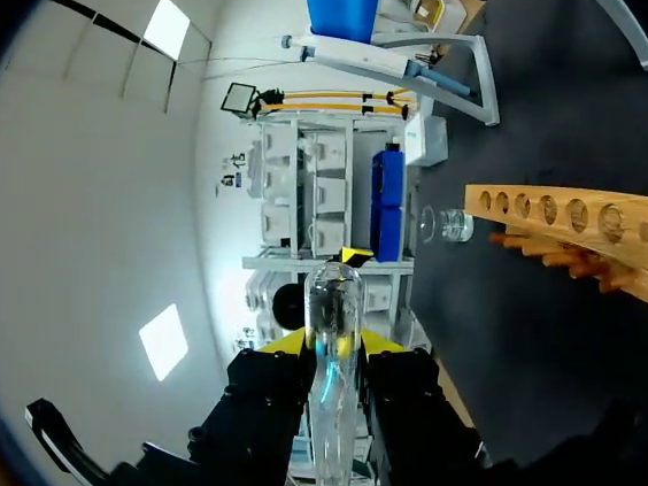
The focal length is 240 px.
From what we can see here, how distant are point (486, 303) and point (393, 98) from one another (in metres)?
1.91

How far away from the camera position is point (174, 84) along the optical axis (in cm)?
168.1

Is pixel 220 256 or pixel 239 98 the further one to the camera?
pixel 220 256

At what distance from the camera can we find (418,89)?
0.864 feet

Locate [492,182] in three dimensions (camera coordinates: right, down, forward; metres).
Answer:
(0.256, -0.093, 0.297)

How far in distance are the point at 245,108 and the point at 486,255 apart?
1683 millimetres

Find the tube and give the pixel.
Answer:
(332, 364)

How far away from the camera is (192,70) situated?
1882 millimetres

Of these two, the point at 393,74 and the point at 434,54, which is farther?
the point at 434,54

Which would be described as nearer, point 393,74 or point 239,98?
point 393,74

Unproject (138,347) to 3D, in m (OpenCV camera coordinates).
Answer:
(-1.619, 0.900, 1.492)

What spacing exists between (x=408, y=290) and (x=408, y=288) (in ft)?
0.04

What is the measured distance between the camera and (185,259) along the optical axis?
2341 mm

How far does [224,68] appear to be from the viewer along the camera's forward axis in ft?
6.88

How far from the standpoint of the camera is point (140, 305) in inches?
63.57

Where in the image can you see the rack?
(571, 232)

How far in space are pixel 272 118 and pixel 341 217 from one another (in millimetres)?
974

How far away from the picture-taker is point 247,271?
257.6cm

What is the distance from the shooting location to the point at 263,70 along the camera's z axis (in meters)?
2.08

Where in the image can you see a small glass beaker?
[455, 225]
